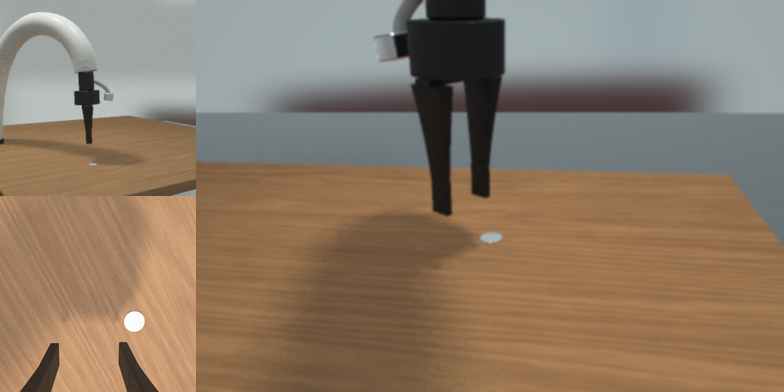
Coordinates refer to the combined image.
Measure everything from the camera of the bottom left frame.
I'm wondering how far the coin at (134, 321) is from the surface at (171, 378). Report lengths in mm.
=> 87 millimeters
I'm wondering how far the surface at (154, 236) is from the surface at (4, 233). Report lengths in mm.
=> 162 millimeters
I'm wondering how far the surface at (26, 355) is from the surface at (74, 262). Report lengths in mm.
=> 119 millimeters
